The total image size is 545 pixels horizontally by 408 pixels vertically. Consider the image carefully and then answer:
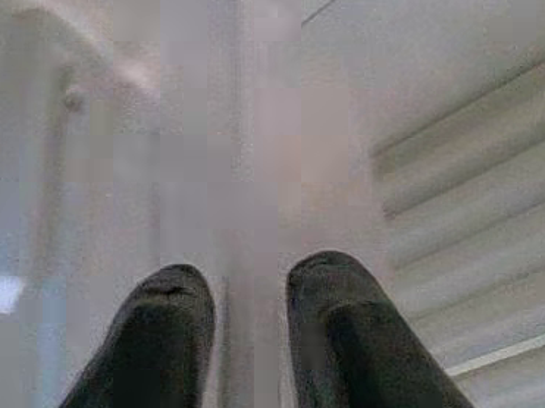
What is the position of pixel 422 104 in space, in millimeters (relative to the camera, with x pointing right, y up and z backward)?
(92, 60, -388)

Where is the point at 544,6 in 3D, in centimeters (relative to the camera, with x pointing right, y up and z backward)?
(14.2, 10.4, -34.2)

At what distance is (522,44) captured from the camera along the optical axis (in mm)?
361

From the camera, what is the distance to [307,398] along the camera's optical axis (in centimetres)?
7.5

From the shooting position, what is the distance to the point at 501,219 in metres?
0.353

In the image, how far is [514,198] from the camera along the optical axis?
0.355m

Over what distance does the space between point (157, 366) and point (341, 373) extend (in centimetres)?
2.0

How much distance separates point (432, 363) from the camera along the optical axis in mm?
69

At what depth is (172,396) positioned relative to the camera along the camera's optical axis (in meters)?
0.061

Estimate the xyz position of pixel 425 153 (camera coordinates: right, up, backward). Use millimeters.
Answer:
(96, 31, -396)

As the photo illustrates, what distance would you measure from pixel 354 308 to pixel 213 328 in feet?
0.070

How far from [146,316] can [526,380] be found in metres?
0.286

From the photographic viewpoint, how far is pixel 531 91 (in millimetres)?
378

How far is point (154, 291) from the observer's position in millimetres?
79

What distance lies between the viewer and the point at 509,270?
0.338 m
